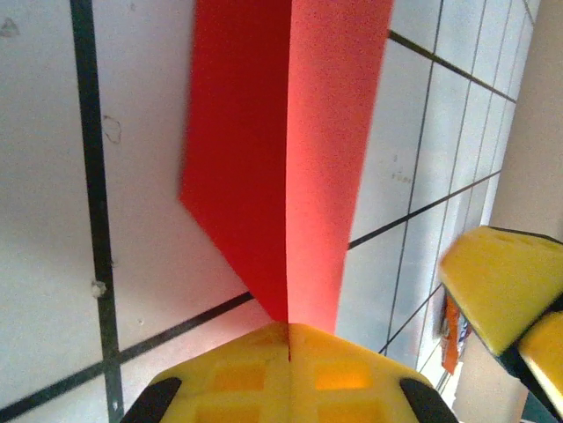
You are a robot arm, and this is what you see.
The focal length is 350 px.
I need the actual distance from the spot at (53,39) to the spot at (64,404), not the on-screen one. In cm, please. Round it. 8 cm
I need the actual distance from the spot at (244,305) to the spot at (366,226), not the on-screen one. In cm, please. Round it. 9 cm
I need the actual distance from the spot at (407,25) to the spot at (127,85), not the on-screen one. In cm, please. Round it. 15 cm
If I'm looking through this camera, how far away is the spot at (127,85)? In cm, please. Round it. 7 cm
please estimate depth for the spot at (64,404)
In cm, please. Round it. 8 cm
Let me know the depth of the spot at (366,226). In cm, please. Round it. 19 cm
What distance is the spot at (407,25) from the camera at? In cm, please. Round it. 17 cm
